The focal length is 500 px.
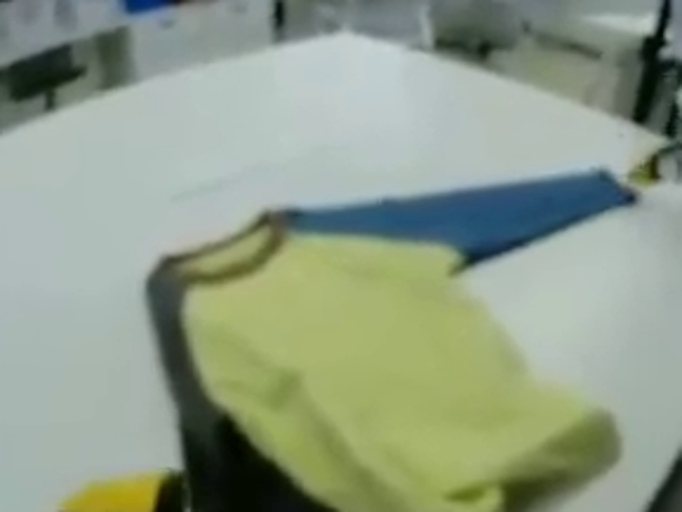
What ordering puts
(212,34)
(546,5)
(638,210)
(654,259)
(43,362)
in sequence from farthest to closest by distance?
(546,5), (212,34), (638,210), (654,259), (43,362)

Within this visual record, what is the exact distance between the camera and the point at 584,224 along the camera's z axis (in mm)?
527

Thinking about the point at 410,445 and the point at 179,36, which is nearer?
the point at 410,445

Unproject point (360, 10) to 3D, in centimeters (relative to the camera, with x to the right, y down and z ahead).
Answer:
(5.7, -121.4, 227.2)

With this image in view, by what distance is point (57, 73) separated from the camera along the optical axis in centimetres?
271.4

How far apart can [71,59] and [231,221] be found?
3.04m

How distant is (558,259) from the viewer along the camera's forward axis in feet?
1.56

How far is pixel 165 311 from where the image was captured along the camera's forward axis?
42.1 centimetres

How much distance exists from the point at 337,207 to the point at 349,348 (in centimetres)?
21.4

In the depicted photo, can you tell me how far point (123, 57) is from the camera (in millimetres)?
2258

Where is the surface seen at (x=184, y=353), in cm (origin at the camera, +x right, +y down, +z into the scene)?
(-12.5, 7.5, 37.7)

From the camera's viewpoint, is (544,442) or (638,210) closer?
(544,442)

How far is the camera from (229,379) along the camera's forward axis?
0.35 meters

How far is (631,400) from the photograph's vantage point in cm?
32.7

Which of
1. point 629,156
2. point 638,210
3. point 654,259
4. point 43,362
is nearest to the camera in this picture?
point 43,362

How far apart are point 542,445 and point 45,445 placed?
0.36 metres

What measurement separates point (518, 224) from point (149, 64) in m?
2.23

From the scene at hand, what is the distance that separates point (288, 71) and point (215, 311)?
741mm

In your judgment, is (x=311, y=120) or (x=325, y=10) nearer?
(x=311, y=120)

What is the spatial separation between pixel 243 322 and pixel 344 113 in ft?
1.61

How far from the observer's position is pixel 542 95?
904 mm

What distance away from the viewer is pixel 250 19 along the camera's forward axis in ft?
7.91

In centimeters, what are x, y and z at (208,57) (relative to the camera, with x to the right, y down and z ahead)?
(-71.5, -100.6, 237.4)
